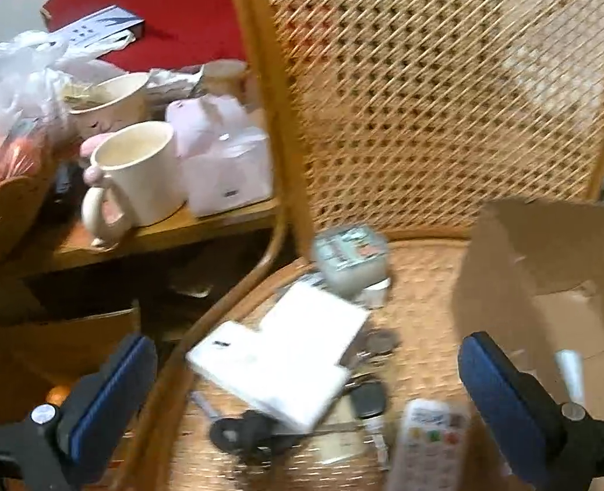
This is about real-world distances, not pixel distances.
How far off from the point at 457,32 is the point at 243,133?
22.7 centimetres

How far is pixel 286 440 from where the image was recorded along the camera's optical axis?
0.197 meters

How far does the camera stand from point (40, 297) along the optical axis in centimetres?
43.2

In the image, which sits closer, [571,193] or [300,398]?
[300,398]

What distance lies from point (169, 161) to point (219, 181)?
0.195 ft

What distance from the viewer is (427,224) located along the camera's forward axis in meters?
0.349

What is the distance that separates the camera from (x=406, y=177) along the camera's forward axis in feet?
1.027

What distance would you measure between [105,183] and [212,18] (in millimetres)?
1250

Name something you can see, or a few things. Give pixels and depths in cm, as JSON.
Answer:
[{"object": "white box", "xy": [281, 366], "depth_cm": 22.8}]

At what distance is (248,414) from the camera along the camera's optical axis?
204mm

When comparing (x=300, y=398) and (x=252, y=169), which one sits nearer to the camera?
(x=300, y=398)

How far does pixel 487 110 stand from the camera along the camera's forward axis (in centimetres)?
26.9

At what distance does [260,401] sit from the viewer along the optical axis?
0.206 meters

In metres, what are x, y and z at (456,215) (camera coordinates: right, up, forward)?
(0.157, 0.029, 0.341)

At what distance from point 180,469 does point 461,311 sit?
0.239 m

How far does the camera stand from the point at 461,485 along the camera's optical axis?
0.177 m

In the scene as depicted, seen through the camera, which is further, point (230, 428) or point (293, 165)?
point (293, 165)

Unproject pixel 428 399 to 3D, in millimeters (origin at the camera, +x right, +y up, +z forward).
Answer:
(90, -111, 229)
